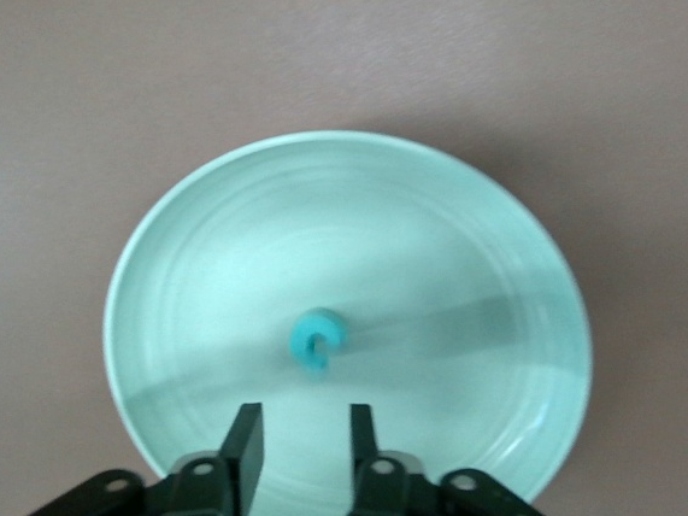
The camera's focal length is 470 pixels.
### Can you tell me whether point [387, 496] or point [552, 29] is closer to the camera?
Point [387, 496], I think.

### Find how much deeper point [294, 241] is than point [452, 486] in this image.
Point [294, 241] is 3.4 inches farther back.

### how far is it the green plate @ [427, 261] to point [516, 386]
My estimate is 2.6 inches.

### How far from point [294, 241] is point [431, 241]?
~2.2 inches

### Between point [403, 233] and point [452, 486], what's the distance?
About 3.9 inches, straight-line.

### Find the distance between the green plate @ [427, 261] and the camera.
It's about 7.4 inches away.

